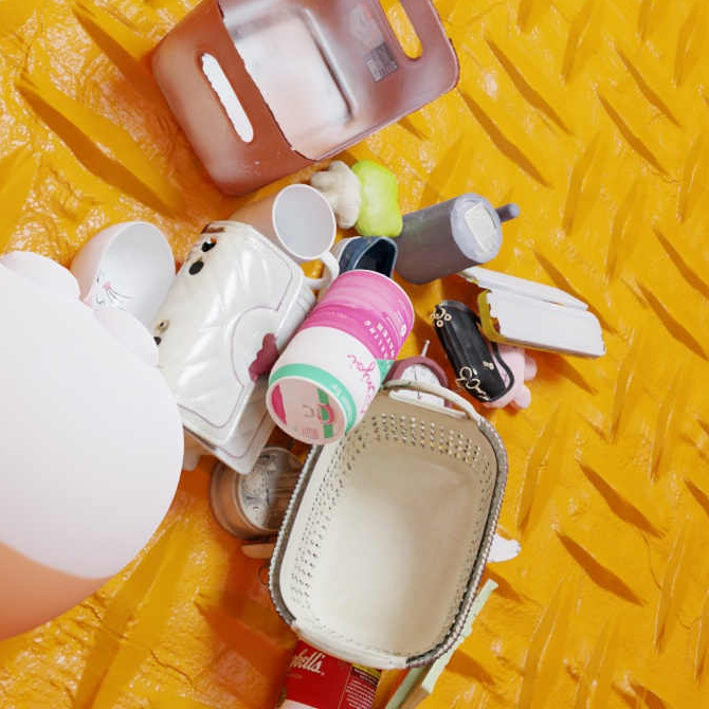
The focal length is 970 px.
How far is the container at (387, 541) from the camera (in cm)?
90.2
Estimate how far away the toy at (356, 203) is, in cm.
105.4
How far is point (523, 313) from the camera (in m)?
1.142
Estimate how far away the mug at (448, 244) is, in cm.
109.7
